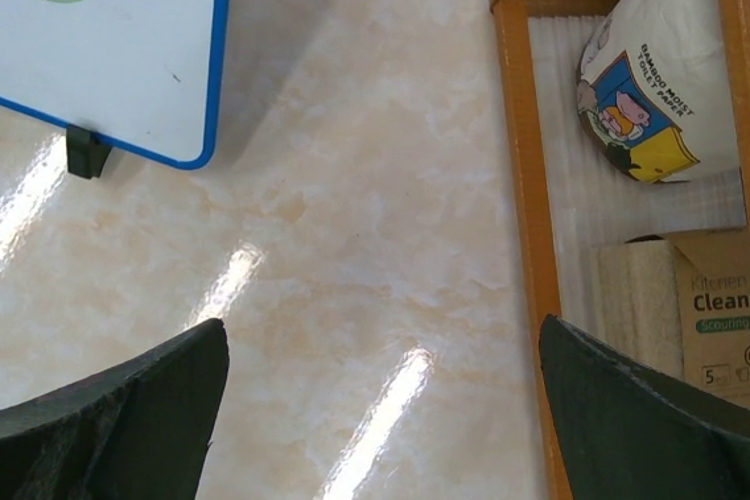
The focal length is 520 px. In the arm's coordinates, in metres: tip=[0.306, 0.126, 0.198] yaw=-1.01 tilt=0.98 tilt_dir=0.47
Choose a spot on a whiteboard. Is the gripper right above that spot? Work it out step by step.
Whiteboard: at (101, 40)
Going straight down, the gripper lands at: (345, 318)
Offset right in the image ≈ -0.128 m
Offset up in the image ≈ 0.136 m
Image right, in the arm's axes = (cos(yaw), sin(yaw)) = (cos(-1.01), sin(-1.01)) = (0.532, -0.847)
Image up, in the arm's axes = (-sin(yaw), cos(yaw)) = (0.847, 0.532)
Move = offset right · image right + offset up · image up = -0.128 · (0.532, -0.847) + 0.136 · (0.847, 0.532) = (0.047, 0.181) m
Goal = tip + move = (0.306, 0.126) + (0.047, 0.181) = (0.353, 0.307) m
Distance to move = √(0.047² + 0.181²) = 0.187 m
Lined up (within 0.02 m)? 0.187 ≥ 0.02, so no
